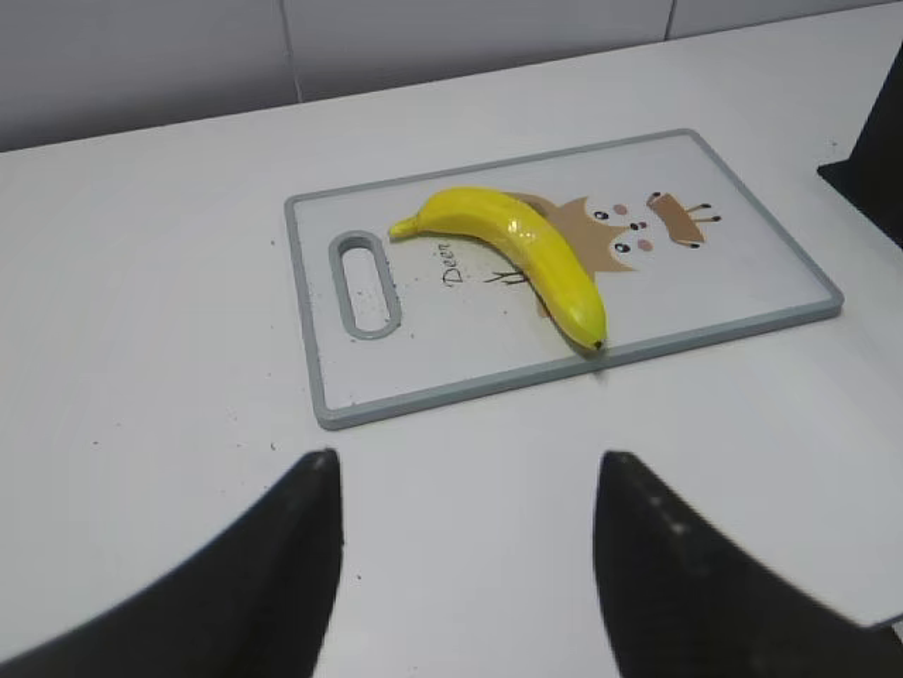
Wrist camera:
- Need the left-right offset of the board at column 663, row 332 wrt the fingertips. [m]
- Approximately 0.132 meters right.
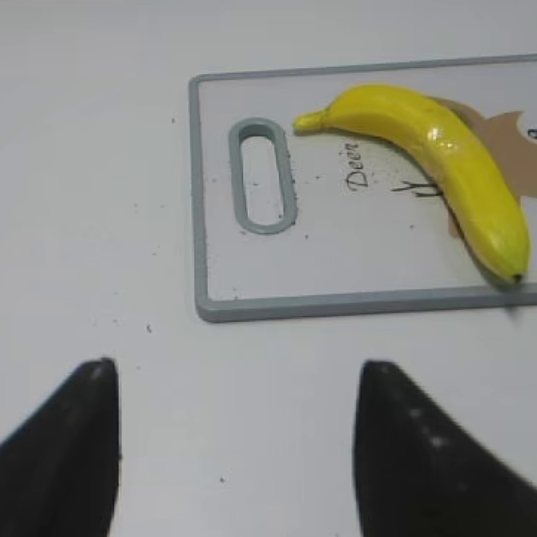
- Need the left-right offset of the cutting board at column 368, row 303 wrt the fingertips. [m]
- Approximately 0.078 meters right.
